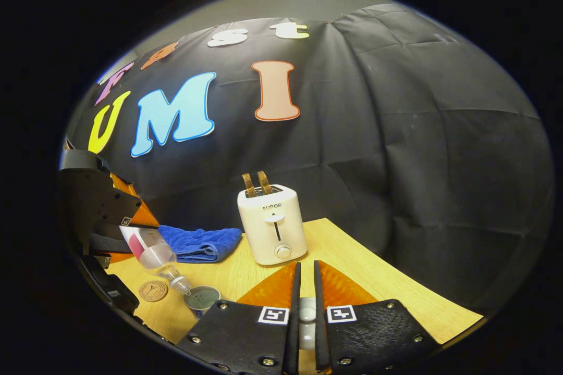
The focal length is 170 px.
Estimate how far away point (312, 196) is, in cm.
61.0
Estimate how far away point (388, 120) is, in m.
0.438
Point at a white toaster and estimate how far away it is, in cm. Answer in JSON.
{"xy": [273, 229], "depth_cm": 31.4}
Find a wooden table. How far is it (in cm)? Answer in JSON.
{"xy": [367, 281], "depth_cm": 23.3}
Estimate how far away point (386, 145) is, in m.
0.464
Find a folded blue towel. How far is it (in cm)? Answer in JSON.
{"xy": [200, 244], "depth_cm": 37.9}
